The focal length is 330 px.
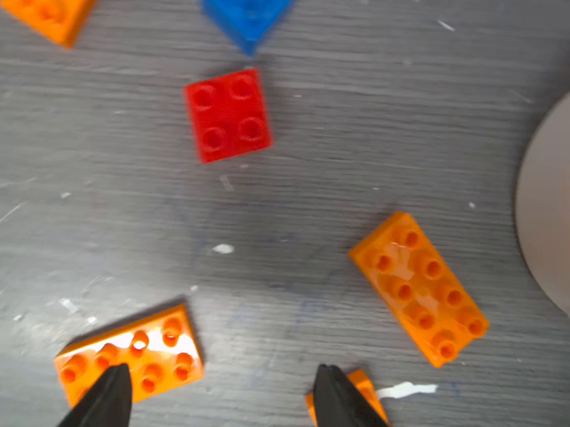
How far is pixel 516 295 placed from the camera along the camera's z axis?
176mm

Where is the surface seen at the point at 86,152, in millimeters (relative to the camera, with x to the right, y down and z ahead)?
(-94, -27, 140)

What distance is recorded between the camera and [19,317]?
0.143 m

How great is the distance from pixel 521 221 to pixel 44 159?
0.225 metres

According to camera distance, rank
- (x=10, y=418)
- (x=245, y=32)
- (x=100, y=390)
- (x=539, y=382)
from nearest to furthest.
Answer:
1. (x=100, y=390)
2. (x=245, y=32)
3. (x=10, y=418)
4. (x=539, y=382)

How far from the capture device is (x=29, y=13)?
0.394ft

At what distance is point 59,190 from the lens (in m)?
0.140

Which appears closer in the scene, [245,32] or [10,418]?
[245,32]

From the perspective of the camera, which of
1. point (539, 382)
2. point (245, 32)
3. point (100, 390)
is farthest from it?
point (539, 382)

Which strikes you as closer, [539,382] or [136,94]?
[136,94]

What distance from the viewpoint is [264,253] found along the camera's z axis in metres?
0.157

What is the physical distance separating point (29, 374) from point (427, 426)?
0.640 feet

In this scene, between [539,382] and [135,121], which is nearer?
[135,121]

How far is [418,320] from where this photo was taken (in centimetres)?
15.9

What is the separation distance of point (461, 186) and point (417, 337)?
0.224 ft

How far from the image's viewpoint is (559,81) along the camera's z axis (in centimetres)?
17.0

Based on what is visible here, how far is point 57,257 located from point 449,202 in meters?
0.188

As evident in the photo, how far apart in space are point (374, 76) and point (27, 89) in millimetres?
162

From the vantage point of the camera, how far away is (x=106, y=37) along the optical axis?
0.136 metres

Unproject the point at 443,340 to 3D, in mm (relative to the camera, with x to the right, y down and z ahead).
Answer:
(68, 51, 159)

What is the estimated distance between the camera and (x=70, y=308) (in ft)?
0.481

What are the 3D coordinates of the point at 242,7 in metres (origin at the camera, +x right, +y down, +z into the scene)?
(-0.017, -0.077, 0.125)

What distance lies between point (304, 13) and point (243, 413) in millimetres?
179
